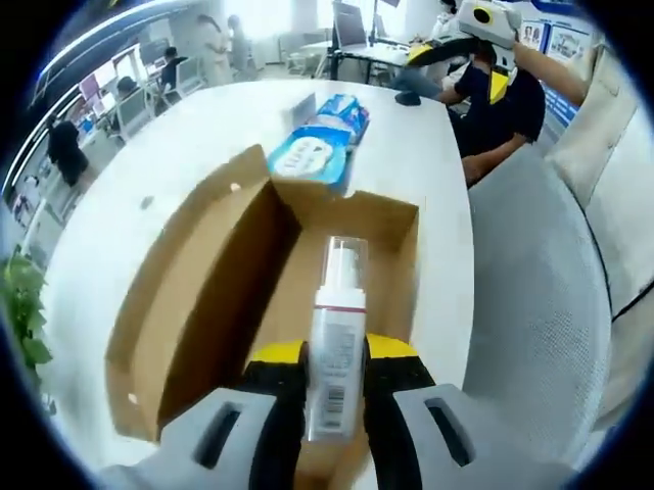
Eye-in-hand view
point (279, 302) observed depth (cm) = 22.9
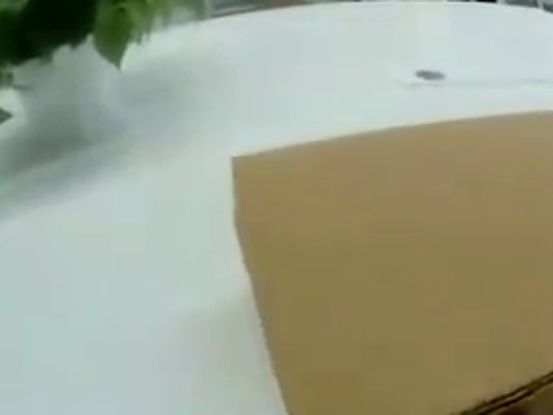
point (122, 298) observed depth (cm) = 26.9
